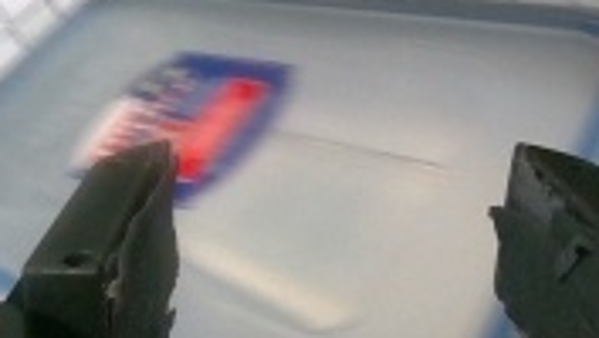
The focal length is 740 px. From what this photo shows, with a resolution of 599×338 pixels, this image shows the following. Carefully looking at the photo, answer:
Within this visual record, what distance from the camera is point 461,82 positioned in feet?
0.884

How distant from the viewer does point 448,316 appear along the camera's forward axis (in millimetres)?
204

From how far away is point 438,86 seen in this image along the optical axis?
0.887 ft

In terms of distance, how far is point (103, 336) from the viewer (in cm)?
7.4

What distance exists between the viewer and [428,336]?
7.93 inches

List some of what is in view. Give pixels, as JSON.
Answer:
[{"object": "label", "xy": [184, 119]}]

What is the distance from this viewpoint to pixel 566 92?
0.825 feet
